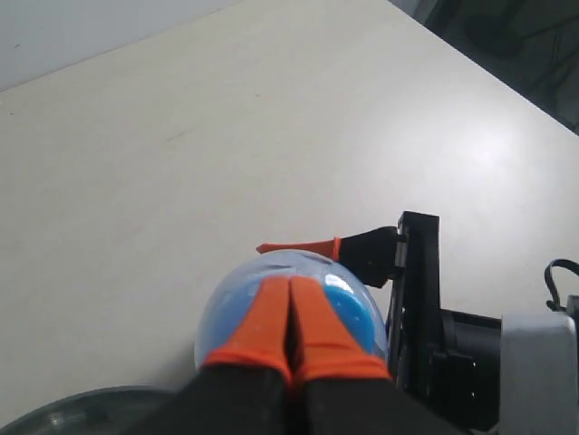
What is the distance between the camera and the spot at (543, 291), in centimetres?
43 centimeters
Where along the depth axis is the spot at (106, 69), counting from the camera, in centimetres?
42 centimeters
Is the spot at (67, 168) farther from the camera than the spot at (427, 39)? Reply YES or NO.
NO
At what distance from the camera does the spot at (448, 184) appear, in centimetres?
47 centimeters
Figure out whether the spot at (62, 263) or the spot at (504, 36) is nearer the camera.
The spot at (62, 263)
